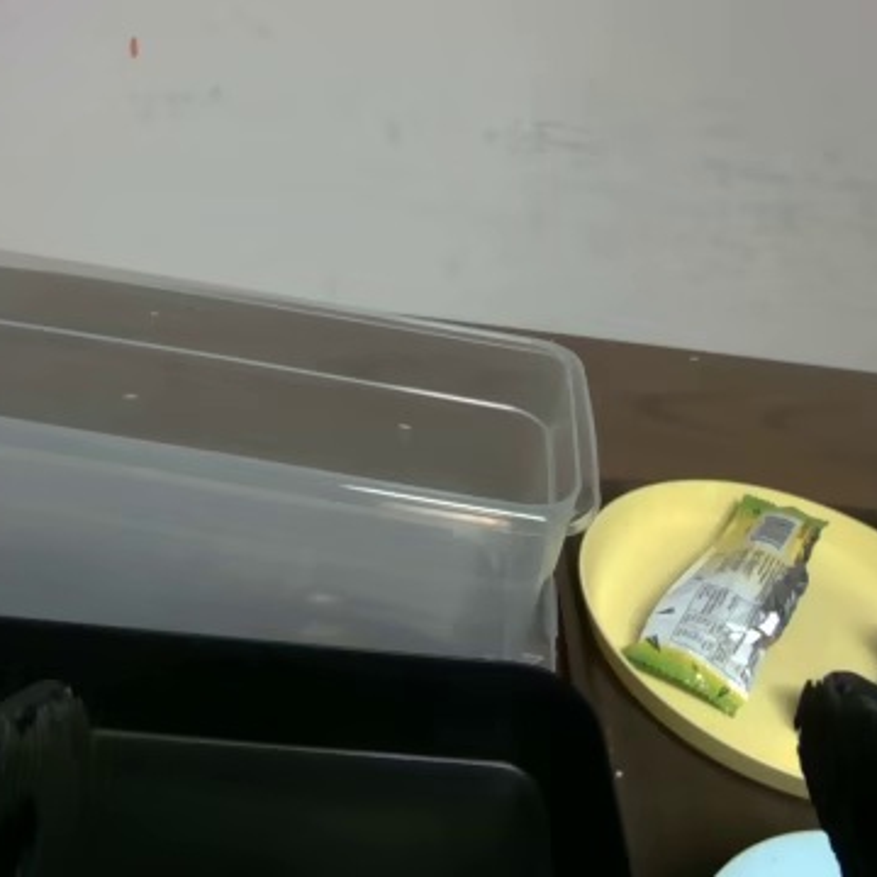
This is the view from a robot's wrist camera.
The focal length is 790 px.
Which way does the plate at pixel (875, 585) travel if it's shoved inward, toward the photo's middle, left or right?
Left

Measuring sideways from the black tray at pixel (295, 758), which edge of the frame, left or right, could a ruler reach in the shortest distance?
Left

